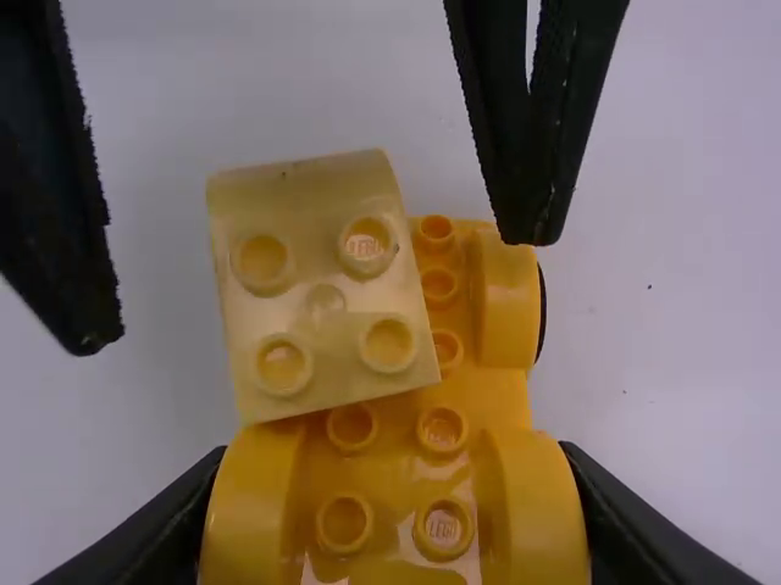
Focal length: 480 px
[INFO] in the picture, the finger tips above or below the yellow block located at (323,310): below
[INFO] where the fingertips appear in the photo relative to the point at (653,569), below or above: above
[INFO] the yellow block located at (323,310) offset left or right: 0.011 meters to the left
